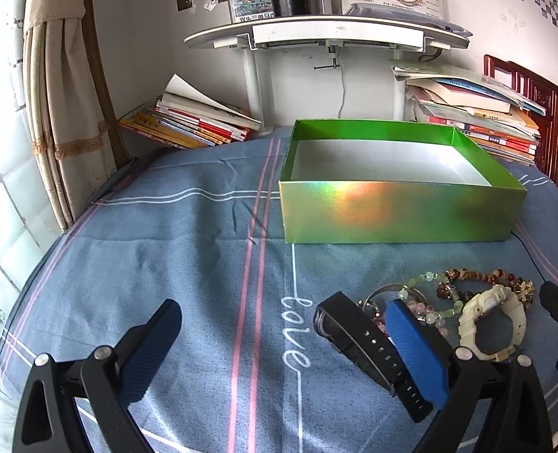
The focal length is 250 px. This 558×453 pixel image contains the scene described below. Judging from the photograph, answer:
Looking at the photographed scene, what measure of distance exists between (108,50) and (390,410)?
30.43 inches

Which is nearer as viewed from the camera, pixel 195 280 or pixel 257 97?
pixel 195 280

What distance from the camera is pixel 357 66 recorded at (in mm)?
510

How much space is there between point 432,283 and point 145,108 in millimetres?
614

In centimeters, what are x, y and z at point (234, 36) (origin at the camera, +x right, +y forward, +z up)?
(-6.6, 28.9, 28.0)

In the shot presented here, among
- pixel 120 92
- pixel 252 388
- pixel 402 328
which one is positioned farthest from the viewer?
pixel 120 92

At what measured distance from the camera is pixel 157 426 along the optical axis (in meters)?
0.121

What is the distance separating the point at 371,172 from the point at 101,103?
1.754ft

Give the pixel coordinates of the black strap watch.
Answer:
[364,349]

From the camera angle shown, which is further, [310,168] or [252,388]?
[310,168]

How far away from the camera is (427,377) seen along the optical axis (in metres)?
0.061

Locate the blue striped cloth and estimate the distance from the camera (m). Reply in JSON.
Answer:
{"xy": [160, 256], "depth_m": 0.267}

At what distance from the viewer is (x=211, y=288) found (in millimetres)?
222

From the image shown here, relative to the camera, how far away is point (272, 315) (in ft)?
0.645

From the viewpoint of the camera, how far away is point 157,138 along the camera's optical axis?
1.623 feet

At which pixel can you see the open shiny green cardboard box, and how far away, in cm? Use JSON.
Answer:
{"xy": [400, 210], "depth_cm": 21.2}

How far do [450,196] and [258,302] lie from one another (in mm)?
200

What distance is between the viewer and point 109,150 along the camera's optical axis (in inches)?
16.45

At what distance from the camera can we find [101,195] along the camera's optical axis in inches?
16.31

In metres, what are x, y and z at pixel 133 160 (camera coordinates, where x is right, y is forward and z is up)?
(-0.335, 0.495, 0.152)
